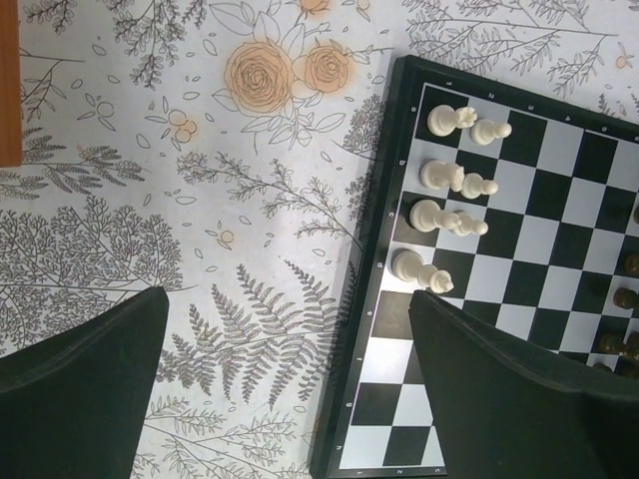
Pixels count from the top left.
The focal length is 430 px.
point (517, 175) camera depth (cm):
28.9
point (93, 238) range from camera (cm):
22.8
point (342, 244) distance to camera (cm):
27.6
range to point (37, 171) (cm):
21.4
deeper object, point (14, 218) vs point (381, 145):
point (381, 145)
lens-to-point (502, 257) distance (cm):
29.7
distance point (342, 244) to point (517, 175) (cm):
12.5
